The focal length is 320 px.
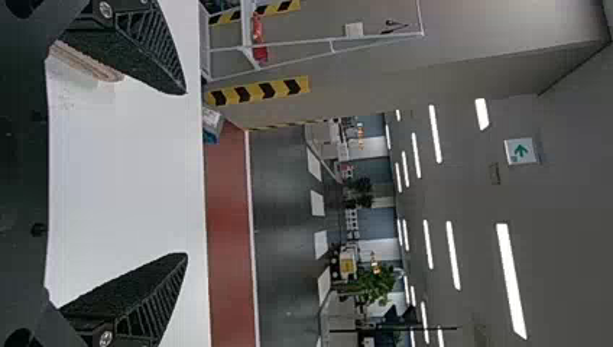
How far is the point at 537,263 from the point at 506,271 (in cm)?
66.8

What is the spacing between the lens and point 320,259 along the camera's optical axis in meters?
7.166

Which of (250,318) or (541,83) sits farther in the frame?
(250,318)

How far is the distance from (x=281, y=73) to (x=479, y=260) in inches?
165.91

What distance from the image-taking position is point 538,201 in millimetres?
2904

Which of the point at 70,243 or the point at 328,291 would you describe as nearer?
the point at 70,243

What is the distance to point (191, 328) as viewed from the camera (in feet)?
1.680

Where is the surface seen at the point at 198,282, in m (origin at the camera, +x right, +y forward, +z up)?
(-0.198, 0.551, -0.195)

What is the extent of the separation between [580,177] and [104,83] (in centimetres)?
296.6

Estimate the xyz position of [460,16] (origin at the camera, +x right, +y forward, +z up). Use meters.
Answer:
(0.997, 2.081, 1.040)

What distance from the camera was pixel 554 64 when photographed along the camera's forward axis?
2.168 meters

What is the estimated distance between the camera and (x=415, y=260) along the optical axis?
31.886 feet

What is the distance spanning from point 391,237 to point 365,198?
5.258 ft

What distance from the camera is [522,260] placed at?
3.324 meters

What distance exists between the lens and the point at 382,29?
86.27 inches

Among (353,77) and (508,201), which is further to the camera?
(508,201)

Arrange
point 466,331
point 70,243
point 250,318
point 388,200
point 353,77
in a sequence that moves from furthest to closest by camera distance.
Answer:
point 388,200
point 466,331
point 250,318
point 353,77
point 70,243

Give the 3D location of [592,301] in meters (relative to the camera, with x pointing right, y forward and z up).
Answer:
(2.104, 2.339, -0.969)

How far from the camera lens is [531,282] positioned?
10.460 feet

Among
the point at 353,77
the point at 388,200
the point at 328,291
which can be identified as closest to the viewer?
the point at 353,77

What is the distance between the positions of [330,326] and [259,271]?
4.168 m

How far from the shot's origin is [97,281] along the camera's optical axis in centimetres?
35.2

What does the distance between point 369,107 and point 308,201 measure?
3.997m
